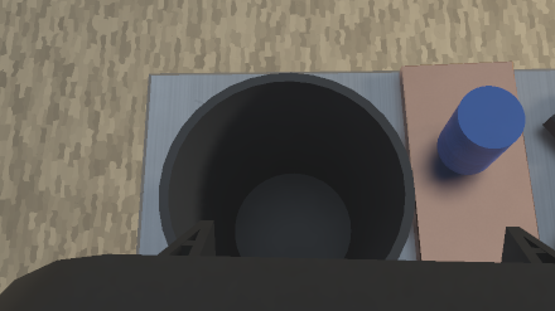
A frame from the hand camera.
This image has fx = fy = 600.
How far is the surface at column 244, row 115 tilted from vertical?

9 degrees

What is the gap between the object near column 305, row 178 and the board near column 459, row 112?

2.2 centimetres

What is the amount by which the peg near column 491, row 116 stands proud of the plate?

3.7 centimetres

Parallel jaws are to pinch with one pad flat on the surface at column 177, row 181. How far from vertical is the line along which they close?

80 degrees

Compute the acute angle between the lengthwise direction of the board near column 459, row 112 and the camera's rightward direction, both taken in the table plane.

88 degrees

